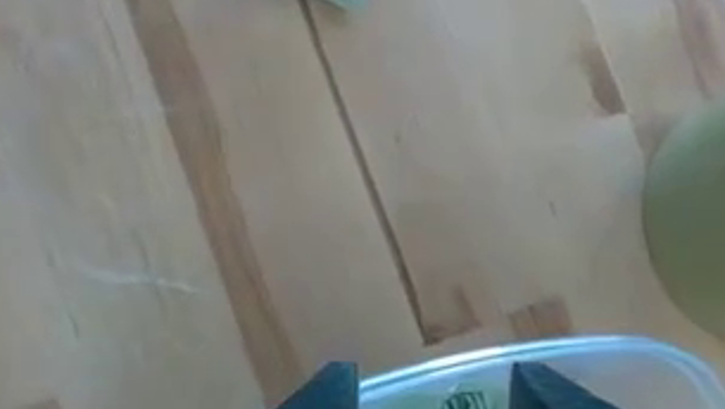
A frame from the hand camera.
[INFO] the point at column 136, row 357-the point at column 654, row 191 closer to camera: point at column 136, row 357
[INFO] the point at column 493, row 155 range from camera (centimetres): 22
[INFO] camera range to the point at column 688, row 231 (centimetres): 21
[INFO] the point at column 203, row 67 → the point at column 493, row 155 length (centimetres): 8
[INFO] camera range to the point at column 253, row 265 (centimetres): 19
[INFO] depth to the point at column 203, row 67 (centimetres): 20
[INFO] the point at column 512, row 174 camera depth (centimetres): 22
